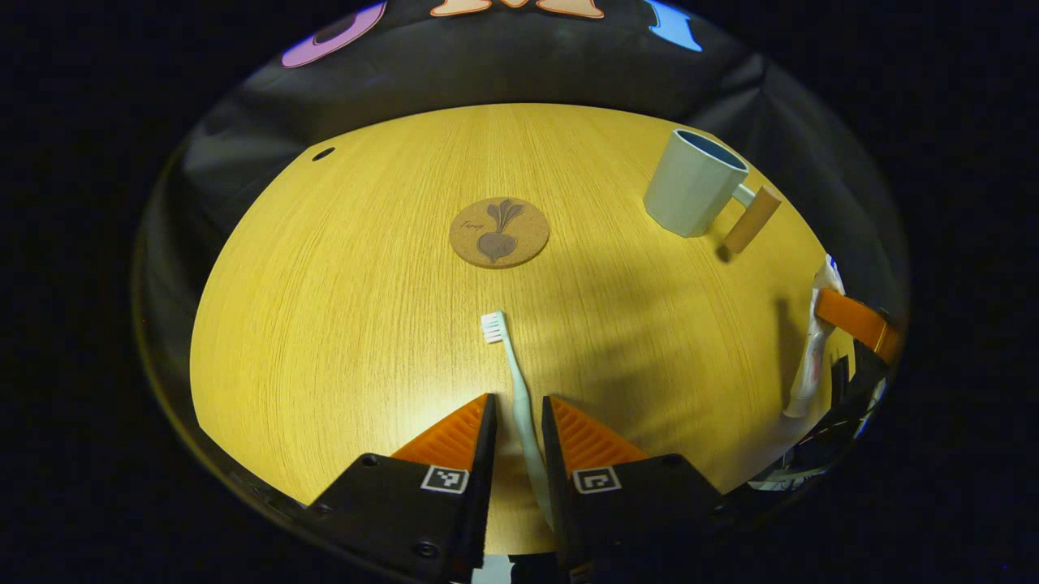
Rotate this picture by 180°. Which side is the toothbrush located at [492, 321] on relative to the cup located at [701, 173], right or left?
Right.
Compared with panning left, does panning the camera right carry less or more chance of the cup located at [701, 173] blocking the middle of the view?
More.
